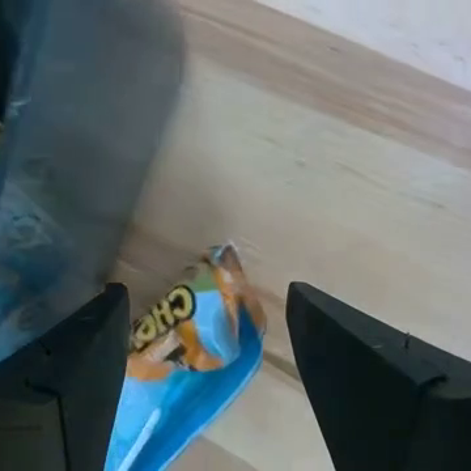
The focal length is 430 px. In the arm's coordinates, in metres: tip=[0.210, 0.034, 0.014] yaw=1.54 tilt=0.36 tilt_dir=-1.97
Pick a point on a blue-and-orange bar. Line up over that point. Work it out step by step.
Blue-and-orange bar: at (186, 343)
Going straight down, the gripper lands at: (221, 299)
Gap right in the image ~ -0.008 m
Gap up in the image ~ -0.012 m
Image right, in the arm's axes = (cos(yaw), sin(yaw)) = (cos(1.54), sin(1.54)) = (0.031, 1.000)
Image up, in the arm's axes = (-sin(yaw), cos(yaw)) = (-1.000, 0.031)
Move = gap right * image right + gap up * image up = -0.008 * (0.031, 1.000) + (-0.012) * (-1.000, 0.031) = (0.012, -0.008) m
Target = tip + move = (0.210, 0.034) + (0.012, -0.008) = (0.222, 0.026) m
Length of the move = sqrt(0.012**2 + (-0.008)**2) = 0.014 m
Lined up before moving (within 0.02 m)? 0.014 < 0.02, so yes
